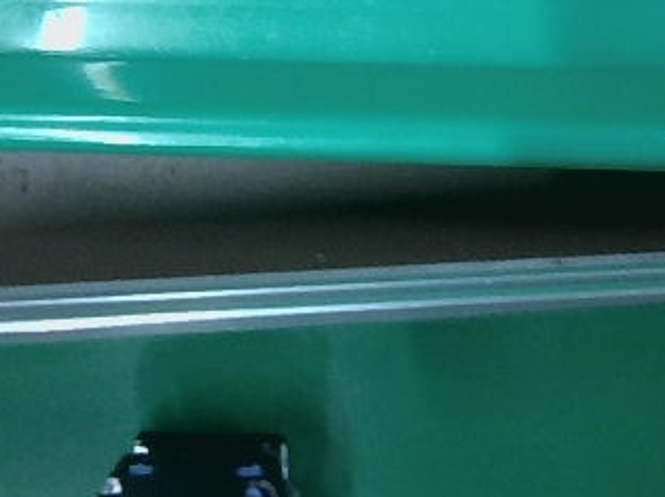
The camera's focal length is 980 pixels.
the spot at 297,170 camera distance - 10.4 in
the spot at 322,174 vs the spot at 549,388 closest - the spot at 549,388
the spot at 517,407 z-depth - 8.0 in
range the spot at 430,197 to the spot at 481,223 - 0.6 in
